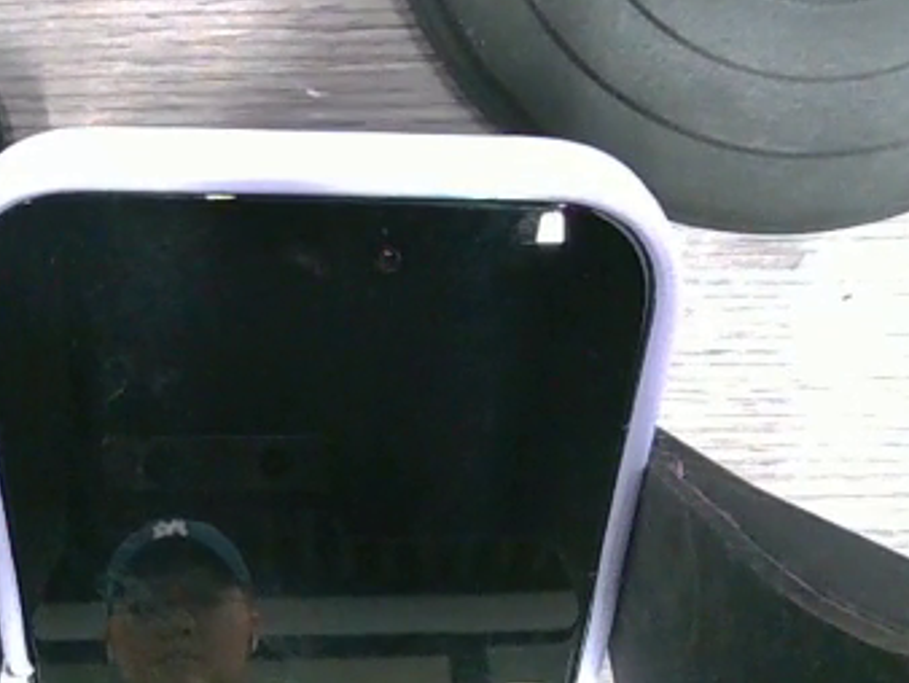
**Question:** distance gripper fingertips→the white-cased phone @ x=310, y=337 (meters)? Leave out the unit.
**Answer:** 0.041

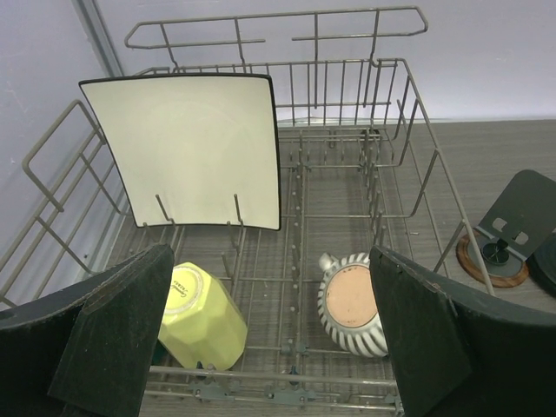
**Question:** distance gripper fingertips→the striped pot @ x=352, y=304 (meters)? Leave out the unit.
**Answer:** 0.194

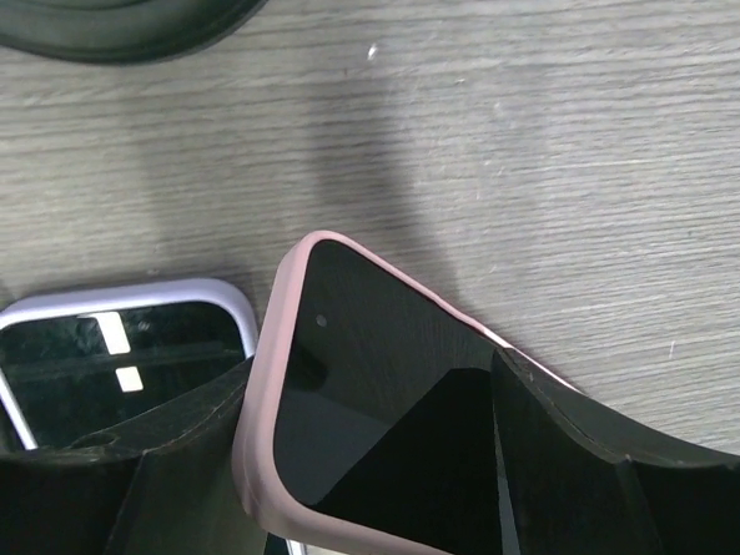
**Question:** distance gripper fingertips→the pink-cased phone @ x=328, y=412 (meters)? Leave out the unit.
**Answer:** 0.046

